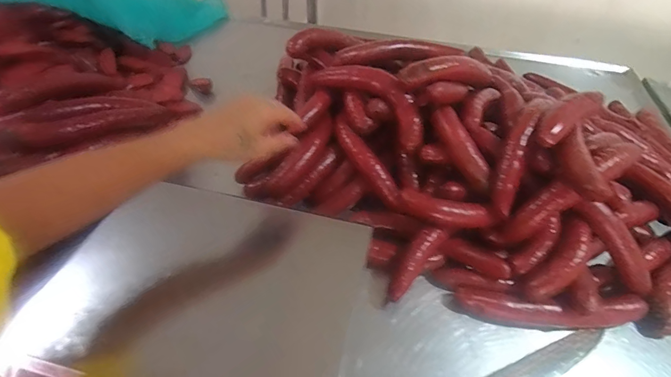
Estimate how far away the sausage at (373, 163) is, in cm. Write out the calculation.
Opposite edges: (335, 121), (402, 209)
Real span ≈ 18.5 cm
Span in the image = sqrt((402 - 335)^2 + (209 - 121)^2) = 111 px
Focal length ≈ 350 px
Distance from the camera = focal length * real span / span in the image = 350 * 18.5 / 111 = 58.3 cm
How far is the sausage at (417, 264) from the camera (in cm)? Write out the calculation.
Opposite edges: (444, 229), (388, 300)
Real span ≈ 13.2 cm
Span in the image = sqrt((444 - 388)^2 + (300 - 229)^2) = 90 px
Distance from the camera = focal length * real span / span in the image = 350 * 13.2 / 90 = 51.3 cm
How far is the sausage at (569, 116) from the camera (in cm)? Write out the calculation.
Opposite edges: (536, 139), (599, 92)
Real span ≈ 11.4 cm
Span in the image = sqrt((599 - 536)^2 + (139 - 92)^2) = 79 px
Distance from the camera = focal length * real span / span in the image = 350 * 11.4 / 79 = 50.5 cm
